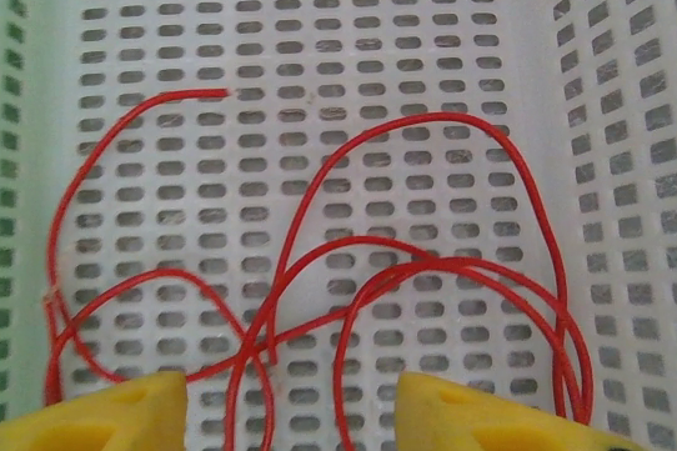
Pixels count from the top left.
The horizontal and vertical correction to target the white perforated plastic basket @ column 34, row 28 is 0.097 m left and 0.055 m up.
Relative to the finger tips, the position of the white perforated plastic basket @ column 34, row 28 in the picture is higher.
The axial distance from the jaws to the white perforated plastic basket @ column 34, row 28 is 0.126 m.
